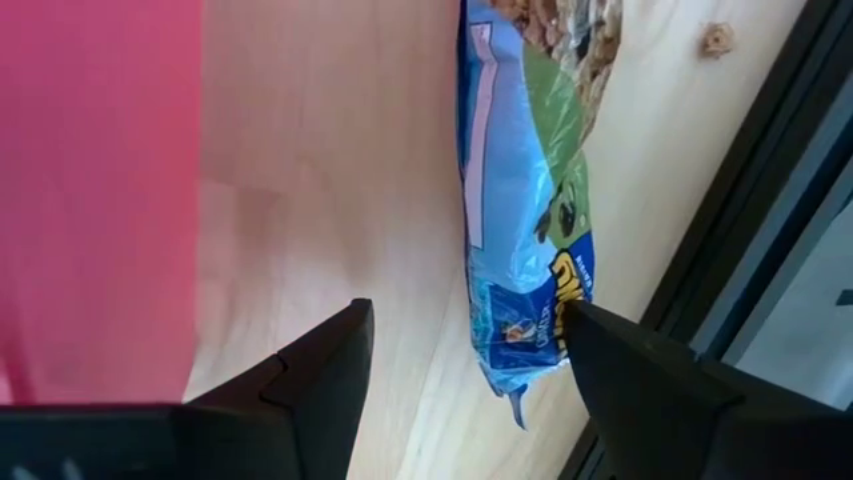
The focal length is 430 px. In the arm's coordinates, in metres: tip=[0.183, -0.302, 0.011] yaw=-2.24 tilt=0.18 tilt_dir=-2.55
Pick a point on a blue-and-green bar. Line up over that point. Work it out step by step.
Blue-and-green bar: pixel (525, 212)
Going straight down, the gripper lands at: (470, 315)
Error right in the image ≈ 0.009 m
Error up in the image ≈ 0.031 m
Image right, in the arm's axes = (cos(yaw), sin(yaw)) = (cos(-2.24), sin(-2.24)) = (-0.620, -0.784)
Image up, in the arm's axes = (-sin(yaw), cos(yaw)) = (0.784, -0.620)
Move = error right × image right + error up × image up = 0.009 × (-0.620, -0.784) + 0.031 × (0.784, -0.620) = (0.019, -0.026) m
New position = tip + move = (0.183, -0.302) + (0.019, -0.026) = (0.202, -0.328) m
Distance to move = √(0.019² + (-0.026)²) = 0.032 m
Lined up before the move (within 0.02 m)? 0.032 ≥ 0.02, so no
